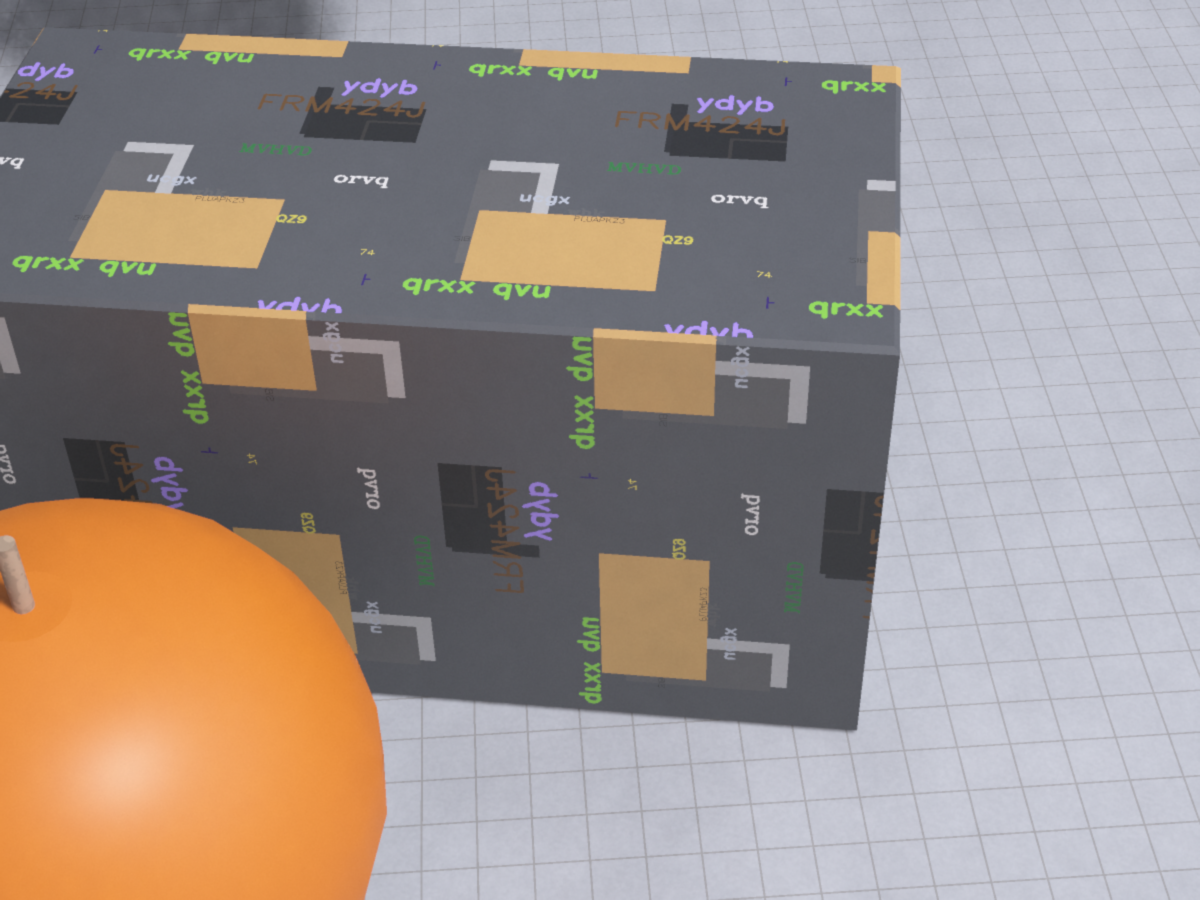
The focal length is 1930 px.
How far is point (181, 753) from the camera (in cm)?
21.3
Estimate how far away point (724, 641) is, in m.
0.28
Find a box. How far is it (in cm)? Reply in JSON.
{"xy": [477, 347], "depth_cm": 24.9}
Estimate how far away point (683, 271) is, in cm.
25.4
